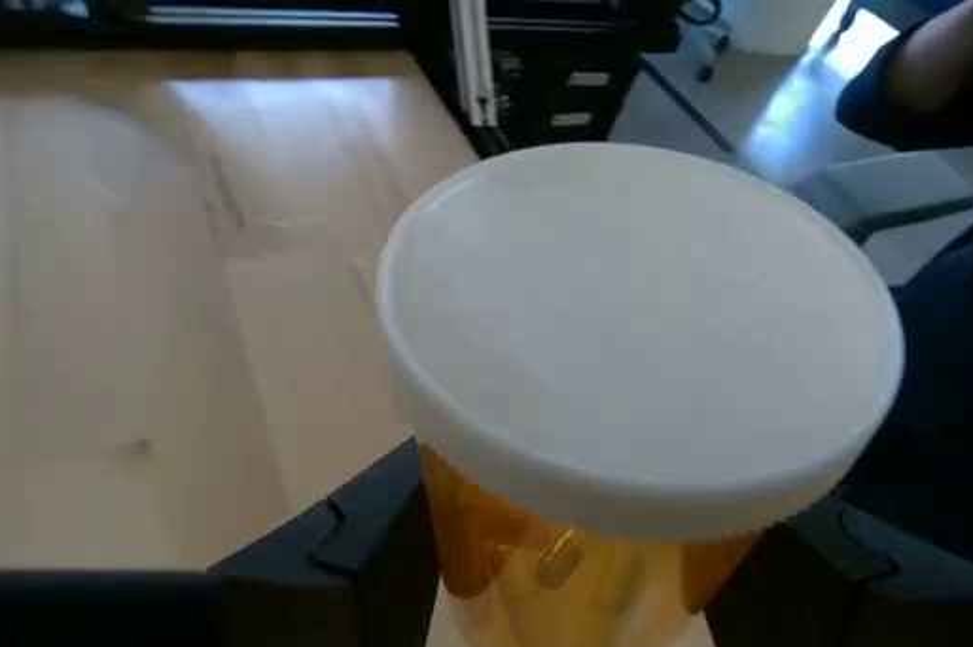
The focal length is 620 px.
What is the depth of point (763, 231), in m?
0.070
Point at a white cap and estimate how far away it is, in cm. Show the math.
Pixel: (640, 350)
Opposite edges: (377, 276), (890, 404)
Size in pixels = sqrt((890 - 377)^2 + (404 - 276)^2) = 529 px
Real size: about 5.0 cm
Distance = focal length * real size / size in pixels = 620 * 5.0 / 529 = 5.9 cm
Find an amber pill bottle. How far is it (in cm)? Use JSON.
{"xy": [574, 557], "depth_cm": 6.2}
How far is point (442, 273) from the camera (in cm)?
6.4
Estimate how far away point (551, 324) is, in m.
0.061
